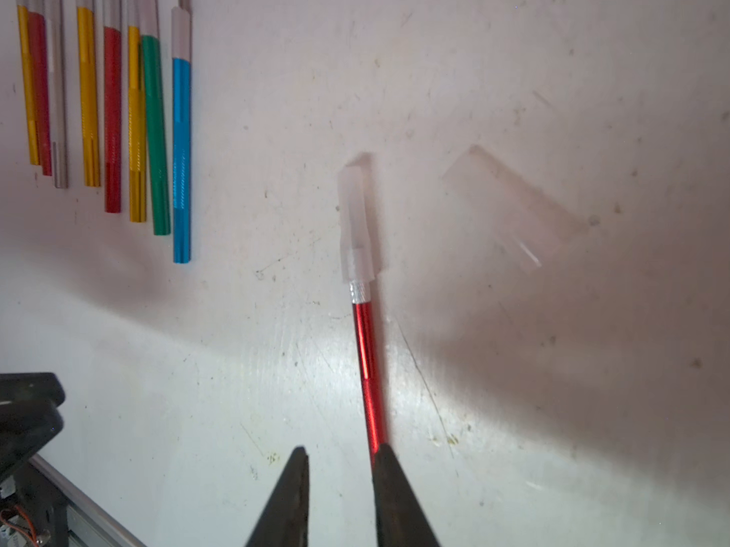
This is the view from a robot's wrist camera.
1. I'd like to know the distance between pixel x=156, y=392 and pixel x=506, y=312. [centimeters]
The distance is about 21 centimeters.
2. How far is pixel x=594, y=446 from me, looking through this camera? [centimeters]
It's about 11 centimeters away.
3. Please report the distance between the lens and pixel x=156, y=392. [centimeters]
Pixel x=156, y=392 sits about 21 centimeters away.
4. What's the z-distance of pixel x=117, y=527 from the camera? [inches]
I'd estimate 10 inches.
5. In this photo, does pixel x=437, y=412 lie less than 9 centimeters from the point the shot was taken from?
no
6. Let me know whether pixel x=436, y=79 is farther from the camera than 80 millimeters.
yes
